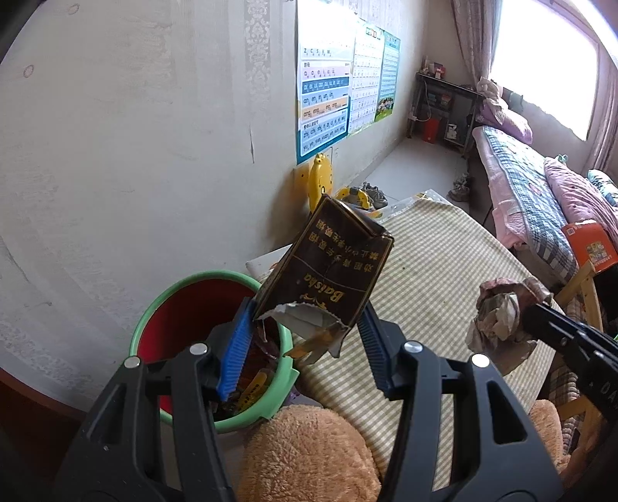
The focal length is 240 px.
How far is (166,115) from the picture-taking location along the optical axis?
0.327 m

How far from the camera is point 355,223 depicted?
0.124m

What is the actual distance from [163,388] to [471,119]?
2749mm

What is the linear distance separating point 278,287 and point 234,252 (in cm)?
61.2

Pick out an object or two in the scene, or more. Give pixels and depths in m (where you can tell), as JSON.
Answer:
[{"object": "bed", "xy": [533, 182]}, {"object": "green-rimmed red bin", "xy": [193, 293], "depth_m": 0.358}, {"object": "torn dark brown carton", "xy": [331, 266], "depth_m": 0.119}, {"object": "wad", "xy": [498, 312], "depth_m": 0.097}, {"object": "fuzzy tan cushion", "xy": [309, 448]}]

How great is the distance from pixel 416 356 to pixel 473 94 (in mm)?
2679

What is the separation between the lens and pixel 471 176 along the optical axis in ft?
4.923

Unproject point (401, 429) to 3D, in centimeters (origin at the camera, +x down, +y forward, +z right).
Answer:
(4.9, 4.5, 2.5)

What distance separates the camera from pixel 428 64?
176.1 cm

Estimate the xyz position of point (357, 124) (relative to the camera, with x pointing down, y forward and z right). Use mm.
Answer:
(-586, 1052, 243)

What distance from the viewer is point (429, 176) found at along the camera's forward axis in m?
1.604

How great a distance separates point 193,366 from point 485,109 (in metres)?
2.478

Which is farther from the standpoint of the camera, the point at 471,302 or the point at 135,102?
the point at 471,302

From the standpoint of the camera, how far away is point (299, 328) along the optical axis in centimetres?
10.9

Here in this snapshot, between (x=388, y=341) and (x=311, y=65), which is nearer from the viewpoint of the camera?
(x=388, y=341)

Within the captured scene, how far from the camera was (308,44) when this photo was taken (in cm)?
51.8

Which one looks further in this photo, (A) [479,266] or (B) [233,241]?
(B) [233,241]

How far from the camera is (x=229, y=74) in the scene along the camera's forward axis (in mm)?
390
